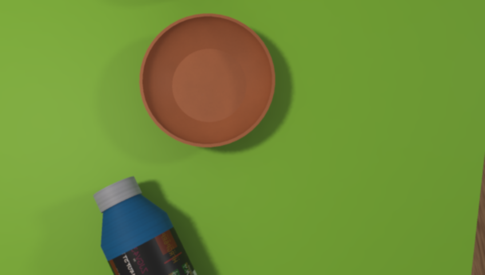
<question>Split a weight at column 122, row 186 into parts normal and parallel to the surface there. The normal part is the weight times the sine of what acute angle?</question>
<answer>57°</answer>
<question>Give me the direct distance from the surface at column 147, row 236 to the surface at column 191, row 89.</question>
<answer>11.2 cm</answer>
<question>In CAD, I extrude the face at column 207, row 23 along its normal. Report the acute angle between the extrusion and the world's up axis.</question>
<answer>56°</answer>
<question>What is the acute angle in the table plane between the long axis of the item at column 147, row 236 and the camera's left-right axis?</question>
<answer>63°</answer>
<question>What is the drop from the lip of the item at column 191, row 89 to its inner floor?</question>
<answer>1.9 cm</answer>
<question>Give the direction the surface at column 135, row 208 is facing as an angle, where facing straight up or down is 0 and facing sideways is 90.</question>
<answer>44°</answer>
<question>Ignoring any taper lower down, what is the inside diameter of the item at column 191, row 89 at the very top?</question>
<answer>9.1 cm</answer>
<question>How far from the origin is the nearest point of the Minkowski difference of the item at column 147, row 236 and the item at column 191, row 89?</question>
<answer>3.7 cm</answer>
